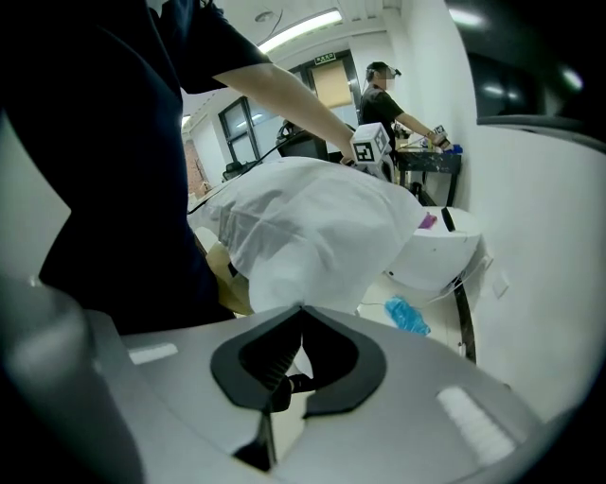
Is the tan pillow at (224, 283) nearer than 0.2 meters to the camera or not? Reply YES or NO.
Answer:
NO
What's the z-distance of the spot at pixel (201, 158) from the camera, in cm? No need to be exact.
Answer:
363
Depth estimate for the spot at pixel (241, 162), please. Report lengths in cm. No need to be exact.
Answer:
355
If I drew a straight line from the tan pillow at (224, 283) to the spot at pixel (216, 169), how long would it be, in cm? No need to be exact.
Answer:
455
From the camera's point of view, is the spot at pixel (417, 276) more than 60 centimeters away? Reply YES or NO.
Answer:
YES
